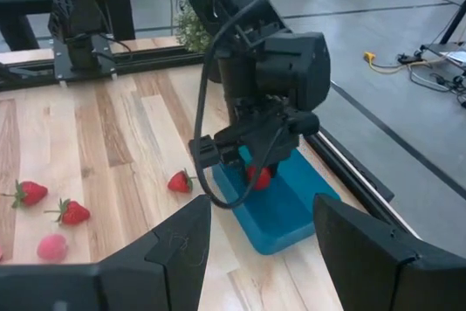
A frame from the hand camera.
For a straight-on approach to the small round pink toy fruit at (51,249), what lateral and vertical repositioning does the gripper need first in centimeters? Roughly is fine.

About 24 centimeters left and 17 centimeters down.

What forward distance along the tool axis separates the fingertips from the red strawberry at (30,193) in centimeters? Roughly is fine.

Roughly 25 centimeters ahead of the tips.

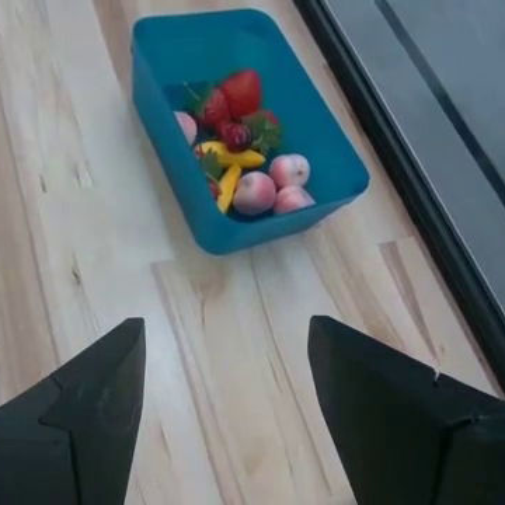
For a straight-on approach to the teal tupperware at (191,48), what lateral and vertical repositioning does the gripper need first in centimeters? Roughly is fine.

About 1 centimeter left and 8 centimeters up.

What forward distance along the tool axis separates the fingertips from the teal tupperware in centimeters? Roughly is fine.

Roughly 32 centimeters ahead of the tips.

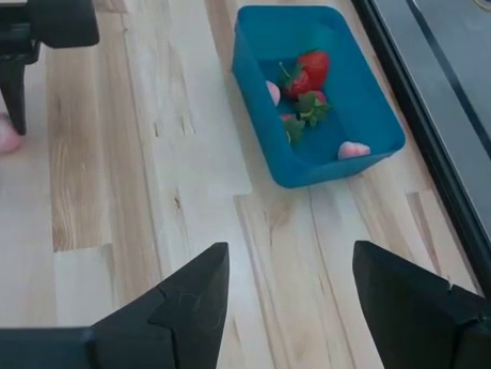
What forward distance along the tool axis separates the fingertips from the smooth plastic tub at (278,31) in centimeters? Roughly is fine.

Roughly 33 centimeters ahead of the tips.

